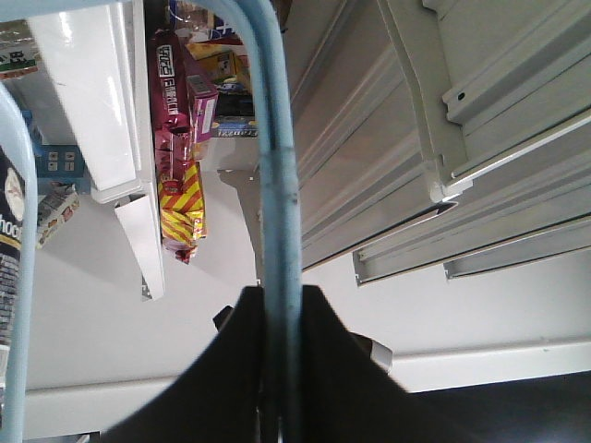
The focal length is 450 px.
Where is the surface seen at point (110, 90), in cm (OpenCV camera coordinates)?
(-8.2, -4.9, 21.7)

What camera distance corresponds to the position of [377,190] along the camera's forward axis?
583 millimetres

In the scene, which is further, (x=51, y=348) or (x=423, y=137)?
(x=51, y=348)

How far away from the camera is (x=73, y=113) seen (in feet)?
0.732

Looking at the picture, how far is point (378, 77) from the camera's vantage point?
1.709 feet

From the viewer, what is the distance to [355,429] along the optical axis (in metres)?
0.062

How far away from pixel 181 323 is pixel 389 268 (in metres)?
0.585

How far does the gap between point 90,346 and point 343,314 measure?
2.251 ft

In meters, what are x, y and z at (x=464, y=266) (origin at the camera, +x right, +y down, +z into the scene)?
(0.484, 0.191, 1.238)

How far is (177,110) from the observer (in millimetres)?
486

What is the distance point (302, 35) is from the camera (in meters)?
0.726

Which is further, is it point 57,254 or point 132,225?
point 57,254

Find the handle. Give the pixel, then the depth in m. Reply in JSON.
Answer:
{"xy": [278, 185], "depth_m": 0.102}

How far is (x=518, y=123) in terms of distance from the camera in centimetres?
35.0

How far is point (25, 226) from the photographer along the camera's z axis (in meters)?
0.240

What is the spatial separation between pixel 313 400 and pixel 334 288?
4.154ft

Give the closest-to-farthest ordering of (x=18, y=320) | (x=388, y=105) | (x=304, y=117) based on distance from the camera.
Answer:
(x=18, y=320) < (x=388, y=105) < (x=304, y=117)
